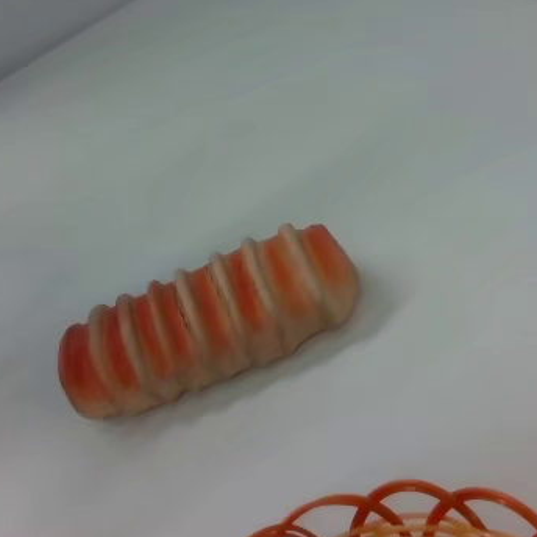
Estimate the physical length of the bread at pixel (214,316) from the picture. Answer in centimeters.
14.1 centimeters
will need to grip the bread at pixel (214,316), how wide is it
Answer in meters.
0.055 meters
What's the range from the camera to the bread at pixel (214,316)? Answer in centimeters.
42.1 centimeters
